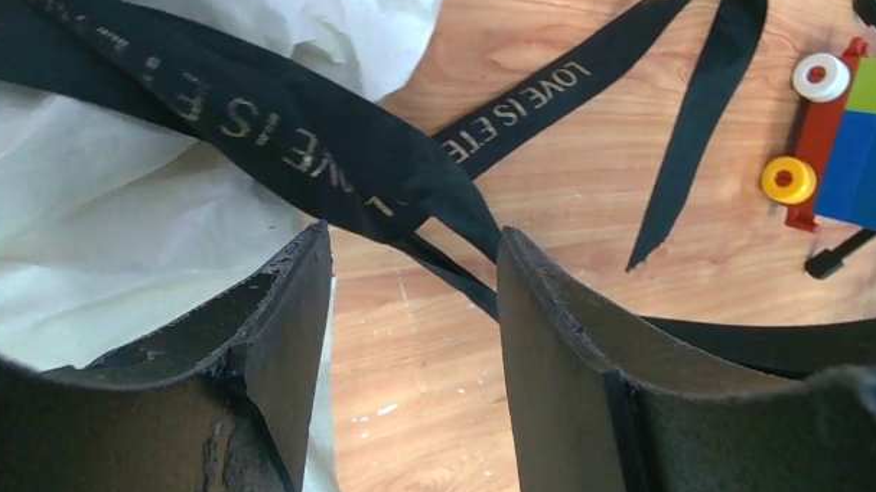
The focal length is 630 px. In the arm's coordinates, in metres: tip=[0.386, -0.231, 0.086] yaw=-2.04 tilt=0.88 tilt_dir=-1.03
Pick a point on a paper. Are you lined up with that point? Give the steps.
Paper: at (28, 225)
Where the gripper would land if lowered straight down: (357, 213)
Gap right in the picture ~ -0.078 m
Gap up in the picture ~ 0.001 m
Picture right, in the arm's axes = (cos(yaw), sin(yaw)) = (cos(-2.04), sin(-2.04)) = (-0.452, -0.892)
Picture up, in the arm's axes = (-sin(yaw), cos(yaw)) = (0.892, -0.452)
Move = gap right * picture right + gap up * picture up = -0.078 * (-0.452, -0.892) + 0.001 * (0.892, -0.452) = (0.036, 0.069) m
Target = tip + move = (0.386, -0.231) + (0.036, 0.069) = (0.422, -0.162) m
Distance to move = sqrt(0.036**2 + 0.069**2) = 0.078 m
Lined up (within 0.02 m)? 0.078 >= 0.02, so no
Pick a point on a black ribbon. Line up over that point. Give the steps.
Black ribbon: at (41, 32)
Where the gripper would land if lowered straight down: (357, 213)
Gap right in the picture ~ -0.071 m
Gap up in the picture ~ 0.048 m
Picture right, in the arm's axes = (cos(yaw), sin(yaw)) = (cos(-2.04), sin(-2.04)) = (-0.452, -0.892)
Picture up, in the arm's axes = (-sin(yaw), cos(yaw)) = (0.892, -0.452)
Move = gap right * picture right + gap up * picture up = -0.071 * (-0.452, -0.892) + 0.048 * (0.892, -0.452) = (0.075, 0.042) m
Target = tip + move = (0.386, -0.231) + (0.075, 0.042) = (0.461, -0.189) m
Distance to move = sqrt(0.075**2 + 0.042**2) = 0.086 m
Already lined up (within 0.02 m)? 0.086 >= 0.02, so no
